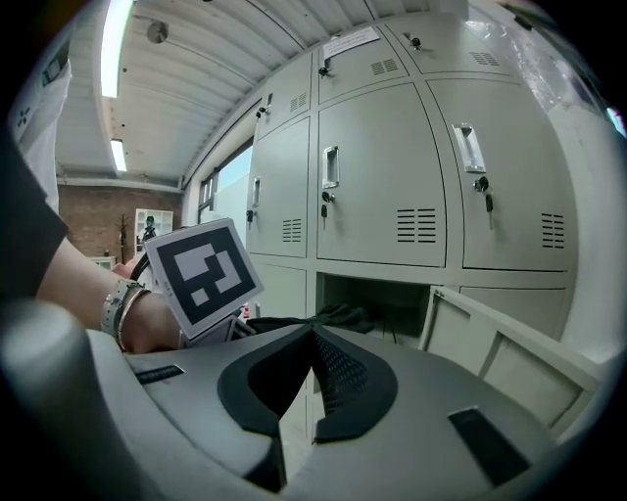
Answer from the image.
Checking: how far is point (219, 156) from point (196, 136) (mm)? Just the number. 578
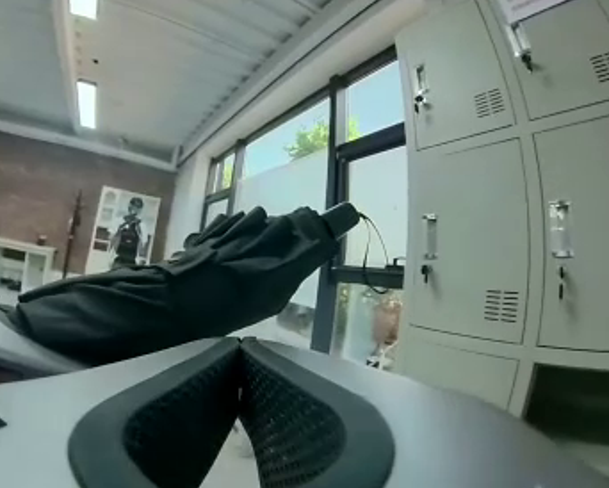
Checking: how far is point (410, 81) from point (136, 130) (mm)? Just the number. 2845
